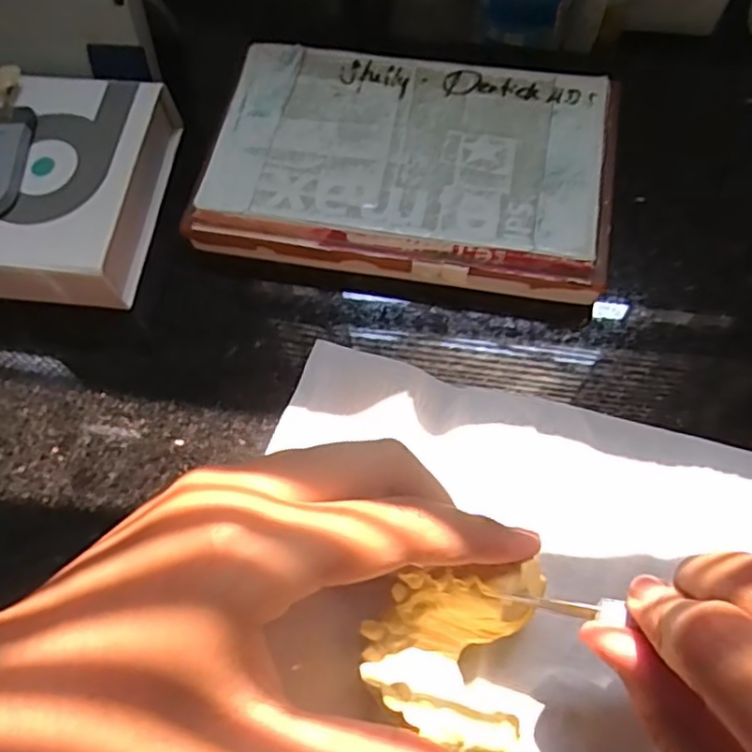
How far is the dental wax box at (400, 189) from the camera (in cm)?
25.1
